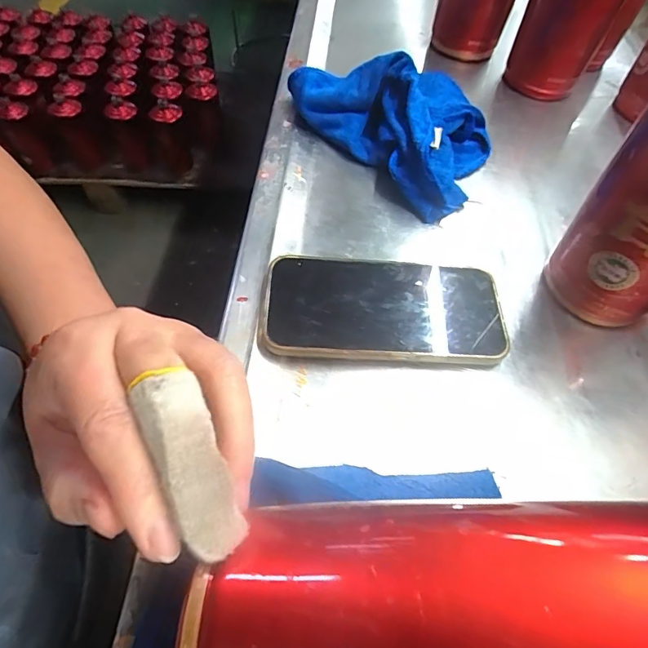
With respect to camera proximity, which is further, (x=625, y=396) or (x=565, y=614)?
(x=625, y=396)

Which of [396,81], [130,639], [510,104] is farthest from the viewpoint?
[510,104]

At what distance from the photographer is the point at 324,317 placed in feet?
0.97

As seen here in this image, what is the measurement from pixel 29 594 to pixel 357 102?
399 millimetres

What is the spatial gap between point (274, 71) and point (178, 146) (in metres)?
0.60

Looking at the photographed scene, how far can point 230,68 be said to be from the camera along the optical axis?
5.690ft

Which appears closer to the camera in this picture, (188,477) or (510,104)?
(188,477)

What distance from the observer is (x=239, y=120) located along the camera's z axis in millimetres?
1319

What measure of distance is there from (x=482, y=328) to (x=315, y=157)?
8.57 inches

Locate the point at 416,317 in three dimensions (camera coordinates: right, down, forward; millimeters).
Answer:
(62, -4, 302)

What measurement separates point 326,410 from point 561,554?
16.0 centimetres

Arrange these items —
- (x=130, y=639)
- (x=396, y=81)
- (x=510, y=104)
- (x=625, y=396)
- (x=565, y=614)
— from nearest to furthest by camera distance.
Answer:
(x=565, y=614)
(x=130, y=639)
(x=625, y=396)
(x=396, y=81)
(x=510, y=104)

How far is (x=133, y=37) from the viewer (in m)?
1.26

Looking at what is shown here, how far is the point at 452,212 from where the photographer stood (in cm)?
36.9

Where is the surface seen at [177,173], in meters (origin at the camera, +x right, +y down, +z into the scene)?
(-0.414, -0.425, 1.282)

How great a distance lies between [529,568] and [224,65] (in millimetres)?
1977

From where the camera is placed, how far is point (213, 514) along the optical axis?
0.14m

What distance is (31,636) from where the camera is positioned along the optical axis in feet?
0.59

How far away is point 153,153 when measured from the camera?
4.184 ft

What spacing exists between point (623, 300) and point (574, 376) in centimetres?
5.7

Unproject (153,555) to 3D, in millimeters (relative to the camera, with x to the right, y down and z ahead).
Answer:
(-52, 70, 137)

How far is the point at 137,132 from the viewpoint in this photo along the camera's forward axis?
1271 millimetres
